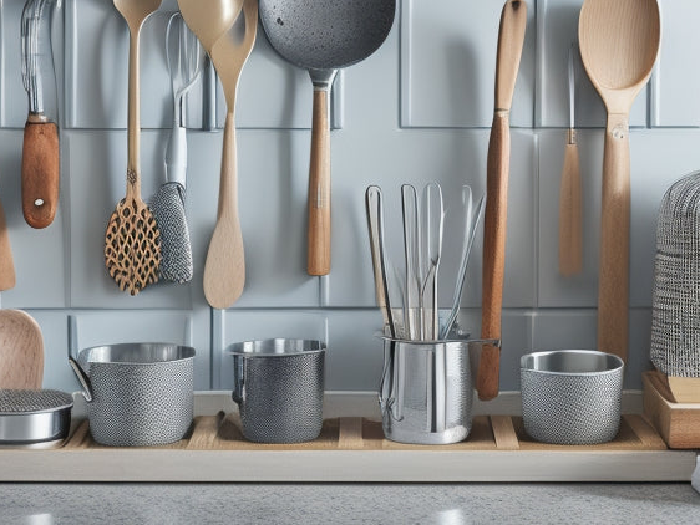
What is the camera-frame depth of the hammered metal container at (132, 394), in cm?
110.0
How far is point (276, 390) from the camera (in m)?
1.115
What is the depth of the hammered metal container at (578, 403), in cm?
110.4
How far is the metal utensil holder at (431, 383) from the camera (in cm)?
111.1
